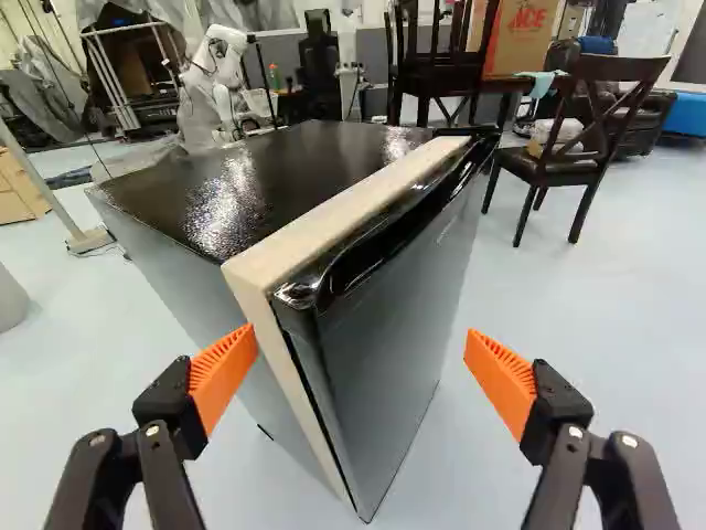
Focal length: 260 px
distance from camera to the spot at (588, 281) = 132cm.
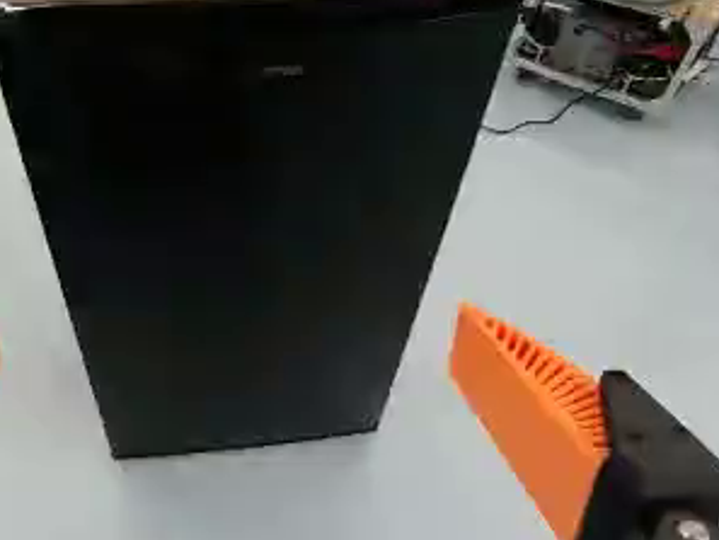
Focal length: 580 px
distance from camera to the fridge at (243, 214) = 63cm.
